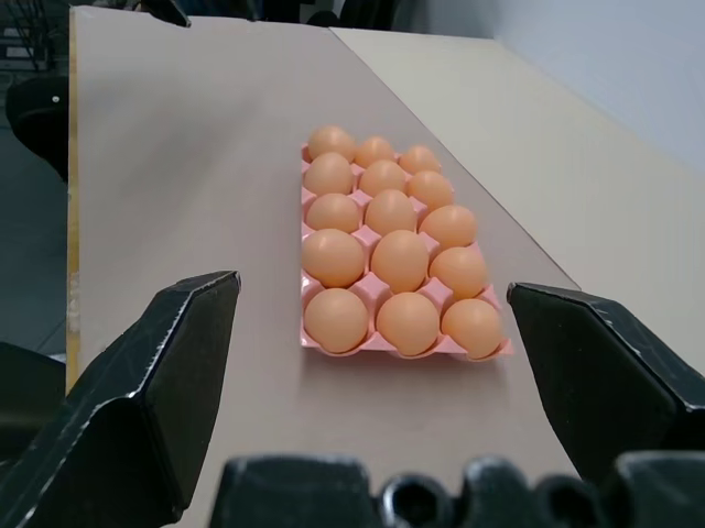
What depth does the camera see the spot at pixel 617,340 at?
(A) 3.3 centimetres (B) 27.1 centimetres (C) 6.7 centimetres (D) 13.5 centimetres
(C)
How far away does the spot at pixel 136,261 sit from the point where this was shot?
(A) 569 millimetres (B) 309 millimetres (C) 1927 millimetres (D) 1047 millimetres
(B)
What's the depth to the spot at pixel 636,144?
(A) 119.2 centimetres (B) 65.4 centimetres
(B)
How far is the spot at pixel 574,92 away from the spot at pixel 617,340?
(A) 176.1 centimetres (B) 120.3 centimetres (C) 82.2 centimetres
(C)
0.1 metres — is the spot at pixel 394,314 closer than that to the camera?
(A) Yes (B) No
(B)
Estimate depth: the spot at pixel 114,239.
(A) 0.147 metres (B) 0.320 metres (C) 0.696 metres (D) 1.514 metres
(B)
